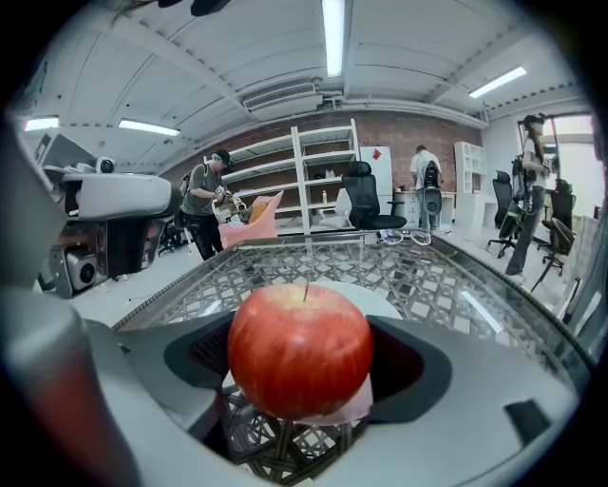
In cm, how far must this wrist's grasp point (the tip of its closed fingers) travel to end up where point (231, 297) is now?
14.4

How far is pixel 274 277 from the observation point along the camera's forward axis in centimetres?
24.2

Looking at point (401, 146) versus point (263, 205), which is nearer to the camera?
point (263, 205)

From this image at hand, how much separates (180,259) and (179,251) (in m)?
0.686

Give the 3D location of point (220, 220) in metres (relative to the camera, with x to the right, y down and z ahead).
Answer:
(-1.444, -0.406, 2.240)

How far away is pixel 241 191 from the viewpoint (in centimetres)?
221.4

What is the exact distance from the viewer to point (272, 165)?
1982mm

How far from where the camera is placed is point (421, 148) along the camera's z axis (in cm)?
152.5

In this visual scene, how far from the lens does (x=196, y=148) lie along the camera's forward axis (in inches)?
96.48

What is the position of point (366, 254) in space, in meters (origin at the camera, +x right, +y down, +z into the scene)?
(0.126, 0.022, 0.281)

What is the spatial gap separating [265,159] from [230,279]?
9.026 ft

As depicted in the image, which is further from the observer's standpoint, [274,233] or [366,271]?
[274,233]

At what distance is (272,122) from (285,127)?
26.5 centimetres

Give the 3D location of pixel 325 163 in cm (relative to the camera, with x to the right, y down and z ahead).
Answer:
(34.4, -137.4, 224.2)

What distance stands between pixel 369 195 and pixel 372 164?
2.356 feet

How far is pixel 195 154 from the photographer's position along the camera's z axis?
8.344 feet

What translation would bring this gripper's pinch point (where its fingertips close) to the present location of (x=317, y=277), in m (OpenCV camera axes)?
(0.028, 0.002, 0.125)

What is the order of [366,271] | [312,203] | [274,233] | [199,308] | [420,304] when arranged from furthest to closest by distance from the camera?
[312,203]
[274,233]
[366,271]
[199,308]
[420,304]

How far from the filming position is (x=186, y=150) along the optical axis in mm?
2465

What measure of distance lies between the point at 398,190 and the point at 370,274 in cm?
265.9

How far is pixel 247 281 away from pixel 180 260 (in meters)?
3.012

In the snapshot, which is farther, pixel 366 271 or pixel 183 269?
pixel 183 269

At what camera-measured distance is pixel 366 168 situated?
1442 mm

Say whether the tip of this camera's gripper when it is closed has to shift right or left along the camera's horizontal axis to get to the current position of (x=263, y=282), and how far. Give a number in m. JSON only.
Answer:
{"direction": "left", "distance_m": 0.062}

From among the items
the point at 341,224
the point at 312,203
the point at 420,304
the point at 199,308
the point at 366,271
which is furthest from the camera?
the point at 312,203

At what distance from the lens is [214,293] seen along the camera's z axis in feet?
0.685

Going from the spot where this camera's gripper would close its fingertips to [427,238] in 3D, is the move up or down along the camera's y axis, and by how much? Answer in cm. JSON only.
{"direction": "up", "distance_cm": 6.6}
